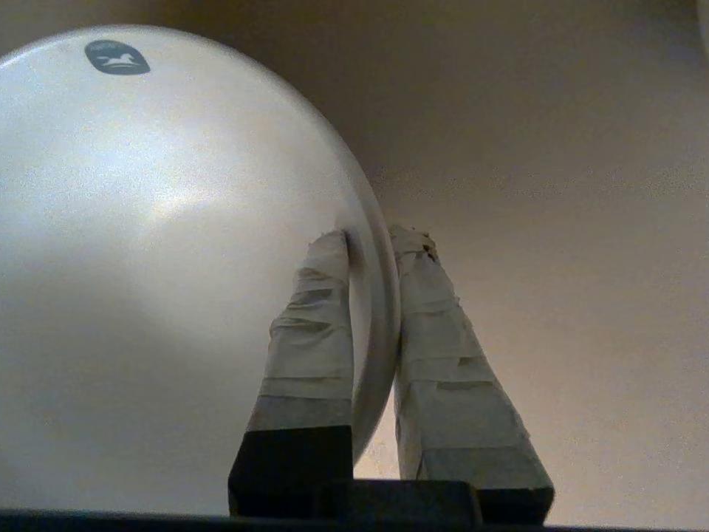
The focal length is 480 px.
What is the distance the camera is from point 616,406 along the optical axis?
178mm

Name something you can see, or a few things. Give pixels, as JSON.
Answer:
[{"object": "small round white ceramic bowl", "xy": [99, 274]}]

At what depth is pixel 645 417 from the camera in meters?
0.178

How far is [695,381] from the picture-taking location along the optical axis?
6.98 inches

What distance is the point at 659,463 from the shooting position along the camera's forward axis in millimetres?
180
